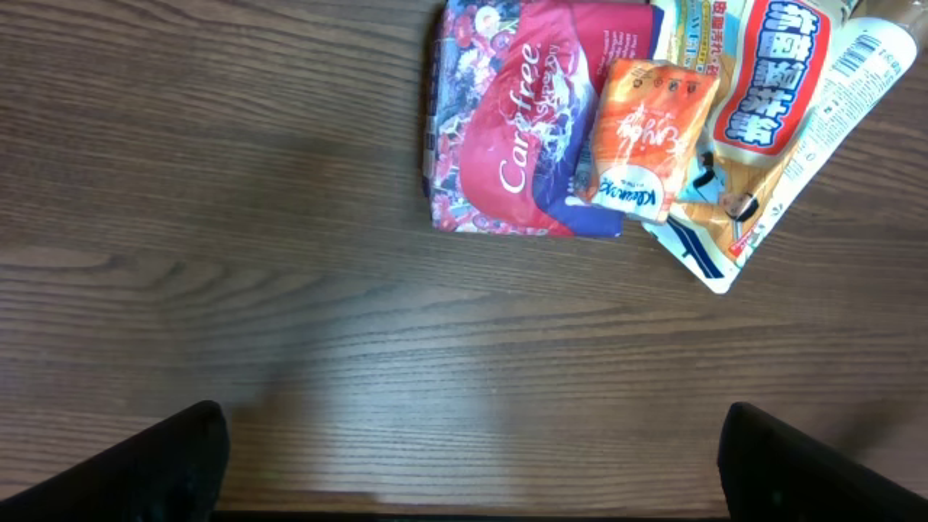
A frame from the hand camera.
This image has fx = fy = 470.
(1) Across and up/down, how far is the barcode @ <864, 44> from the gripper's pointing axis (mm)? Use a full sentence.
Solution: The sideways and vertical offset from the gripper's axis to the barcode @ <864, 44> is 241 mm to the right and 67 mm up.
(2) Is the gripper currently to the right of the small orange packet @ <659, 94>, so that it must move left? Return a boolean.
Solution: false
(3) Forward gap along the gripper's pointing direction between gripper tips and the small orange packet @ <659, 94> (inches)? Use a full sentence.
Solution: Looking down the gripper's axis, the fingertips are behind the small orange packet @ <659, 94> by 6.7 in.
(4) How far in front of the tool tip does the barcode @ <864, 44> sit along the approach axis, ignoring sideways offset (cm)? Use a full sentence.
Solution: Along the tool axis, the barcode @ <864, 44> sits beyond the tool tip by 24.1 cm.
